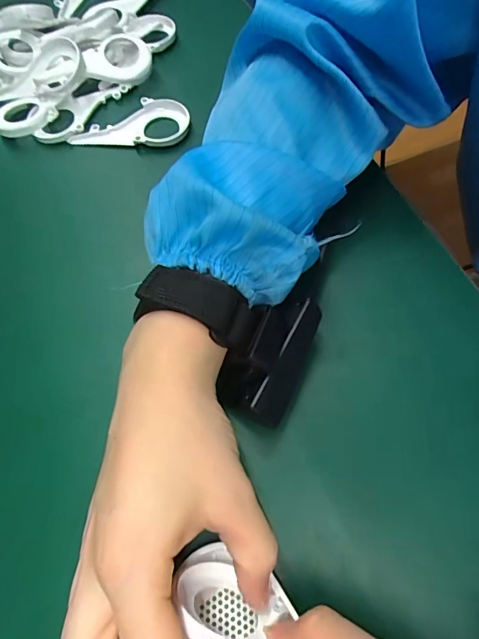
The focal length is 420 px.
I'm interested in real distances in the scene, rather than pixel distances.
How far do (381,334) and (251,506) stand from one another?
133 millimetres

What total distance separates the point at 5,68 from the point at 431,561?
0.46m

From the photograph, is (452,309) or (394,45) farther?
(452,309)

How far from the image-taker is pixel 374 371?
24.7 cm

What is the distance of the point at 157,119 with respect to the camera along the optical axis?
34.0cm

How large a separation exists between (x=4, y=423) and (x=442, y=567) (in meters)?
0.33

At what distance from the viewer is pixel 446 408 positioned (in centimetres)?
23.7

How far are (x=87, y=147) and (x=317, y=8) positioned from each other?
7.87 inches

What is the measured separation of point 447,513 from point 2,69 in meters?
0.46

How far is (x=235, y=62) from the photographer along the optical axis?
268 millimetres

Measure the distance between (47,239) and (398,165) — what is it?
40.2cm

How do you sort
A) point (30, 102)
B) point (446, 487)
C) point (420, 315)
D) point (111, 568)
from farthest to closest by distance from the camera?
point (30, 102)
point (420, 315)
point (446, 487)
point (111, 568)

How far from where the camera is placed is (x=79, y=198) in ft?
1.16

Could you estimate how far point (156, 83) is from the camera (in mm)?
373

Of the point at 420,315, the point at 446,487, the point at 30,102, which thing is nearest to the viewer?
the point at 446,487

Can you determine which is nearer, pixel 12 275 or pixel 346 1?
pixel 346 1

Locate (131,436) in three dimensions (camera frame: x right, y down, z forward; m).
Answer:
(-0.045, 0.049, 0.173)

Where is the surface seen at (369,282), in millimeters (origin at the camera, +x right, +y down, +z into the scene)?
(83, -24, 267)

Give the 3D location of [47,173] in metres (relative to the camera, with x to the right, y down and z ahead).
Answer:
(-0.159, -0.121, 0.343)

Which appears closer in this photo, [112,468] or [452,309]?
[112,468]

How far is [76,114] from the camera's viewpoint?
0.35m

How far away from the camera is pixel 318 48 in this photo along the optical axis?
22.4cm

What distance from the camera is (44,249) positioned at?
0.36 meters
